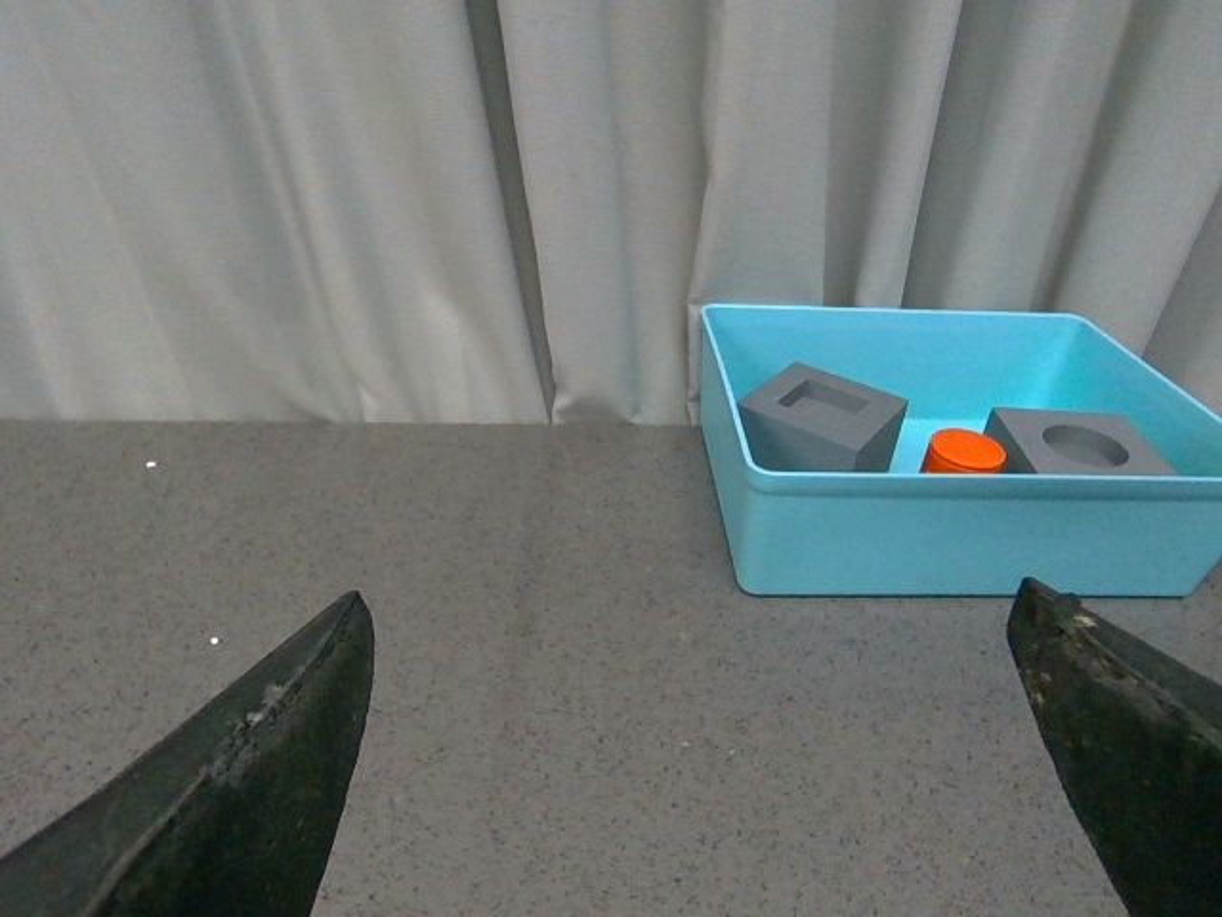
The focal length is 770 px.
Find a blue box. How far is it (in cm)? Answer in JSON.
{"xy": [902, 530], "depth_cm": 44.5}
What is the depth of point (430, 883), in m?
0.329
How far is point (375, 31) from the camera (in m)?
0.499
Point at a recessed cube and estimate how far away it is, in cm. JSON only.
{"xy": [812, 419], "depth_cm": 50.3}
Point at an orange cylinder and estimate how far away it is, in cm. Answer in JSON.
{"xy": [957, 449], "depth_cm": 50.2}
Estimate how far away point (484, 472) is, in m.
0.596
